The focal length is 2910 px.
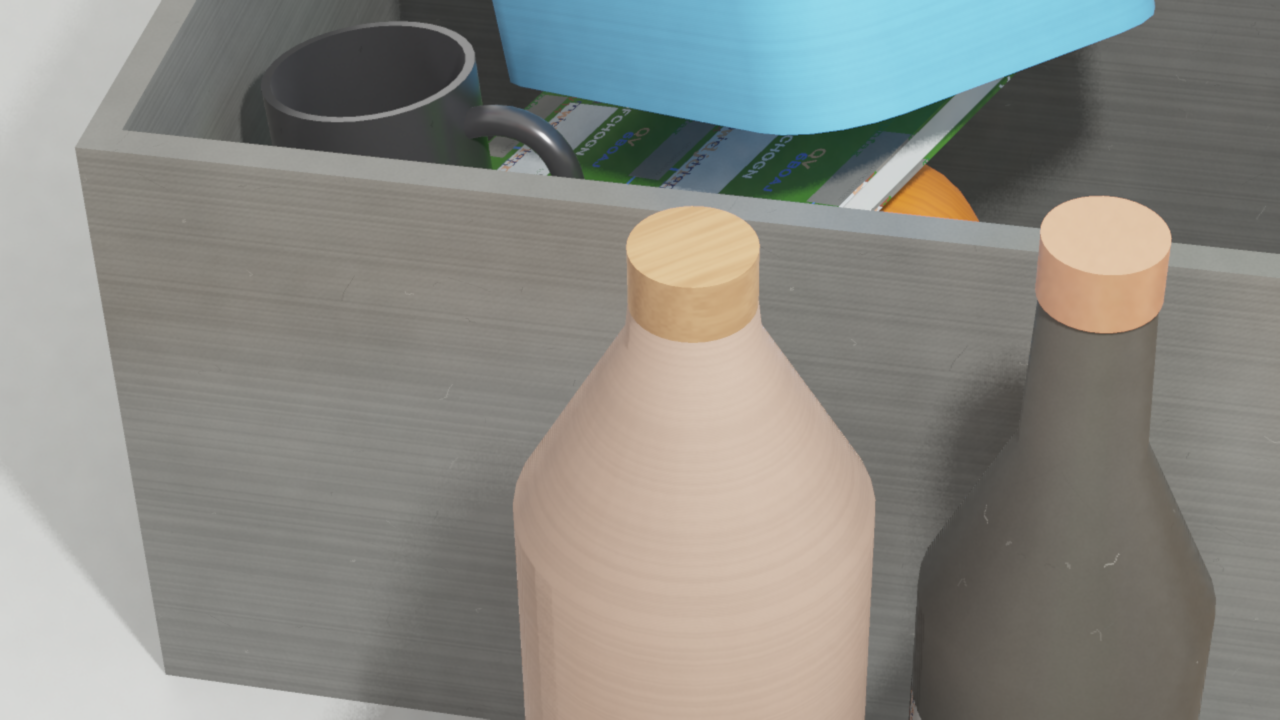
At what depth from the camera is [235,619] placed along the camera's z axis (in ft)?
3.152

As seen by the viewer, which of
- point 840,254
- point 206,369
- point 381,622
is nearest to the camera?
point 840,254

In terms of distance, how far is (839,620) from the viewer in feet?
2.275

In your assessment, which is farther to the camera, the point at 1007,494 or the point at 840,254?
the point at 840,254

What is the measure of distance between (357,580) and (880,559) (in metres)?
0.173

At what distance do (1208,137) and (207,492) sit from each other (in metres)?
0.420

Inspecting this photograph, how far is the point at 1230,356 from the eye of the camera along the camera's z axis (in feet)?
2.656

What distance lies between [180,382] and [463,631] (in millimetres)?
126

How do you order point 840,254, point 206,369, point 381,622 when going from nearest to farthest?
1. point 840,254
2. point 206,369
3. point 381,622

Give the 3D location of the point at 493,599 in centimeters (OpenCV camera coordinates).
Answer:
(-4.7, 7.7, 93.0)

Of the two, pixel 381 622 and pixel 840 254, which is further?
pixel 381 622

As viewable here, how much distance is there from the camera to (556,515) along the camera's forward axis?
26.95 inches

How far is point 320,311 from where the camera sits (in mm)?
866

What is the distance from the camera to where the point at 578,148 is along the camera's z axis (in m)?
1.019

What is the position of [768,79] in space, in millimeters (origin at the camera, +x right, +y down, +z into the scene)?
(37, -80, 833)

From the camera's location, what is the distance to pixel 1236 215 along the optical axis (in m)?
1.132

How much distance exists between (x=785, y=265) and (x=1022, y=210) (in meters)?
0.350

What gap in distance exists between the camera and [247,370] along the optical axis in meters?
0.887

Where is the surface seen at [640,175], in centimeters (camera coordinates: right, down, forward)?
(0.0, -6.2, 97.6)

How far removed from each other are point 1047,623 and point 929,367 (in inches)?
5.37

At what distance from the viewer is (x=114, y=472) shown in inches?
41.90

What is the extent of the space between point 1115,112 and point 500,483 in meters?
0.338

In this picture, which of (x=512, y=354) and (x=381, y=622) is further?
(x=381, y=622)
